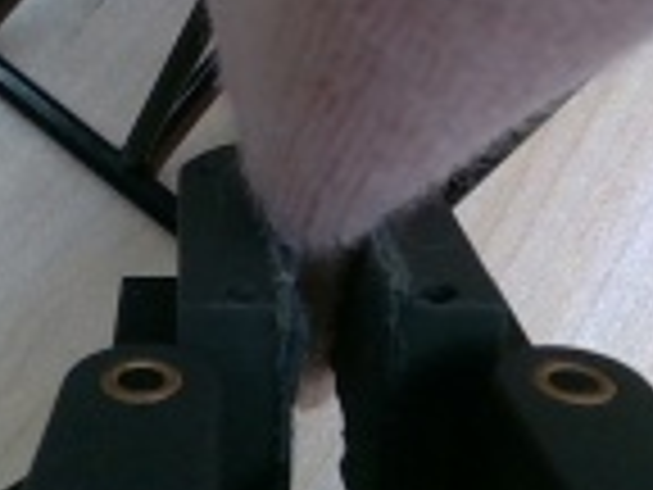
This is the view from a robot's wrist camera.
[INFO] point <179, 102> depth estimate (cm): 14
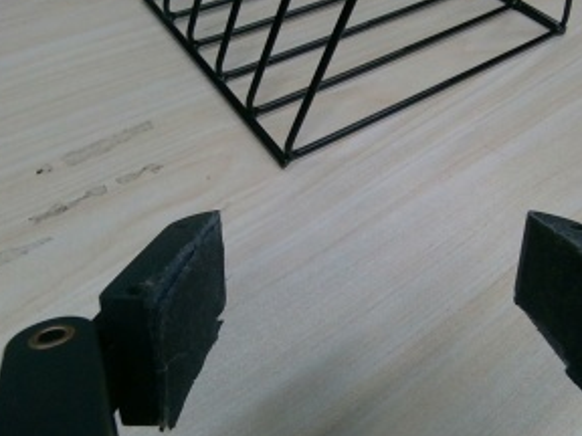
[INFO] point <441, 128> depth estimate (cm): 20
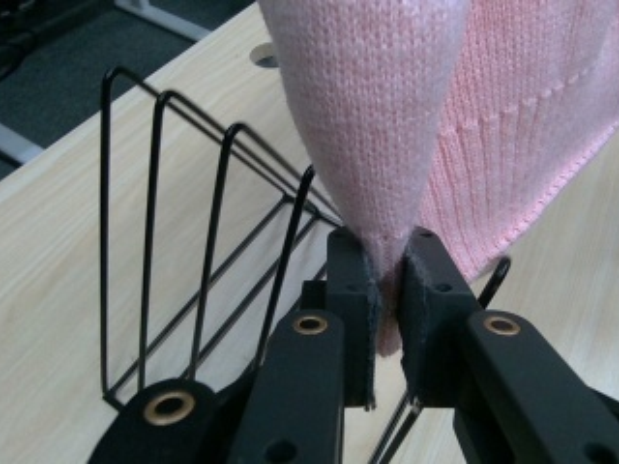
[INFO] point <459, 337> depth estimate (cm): 7
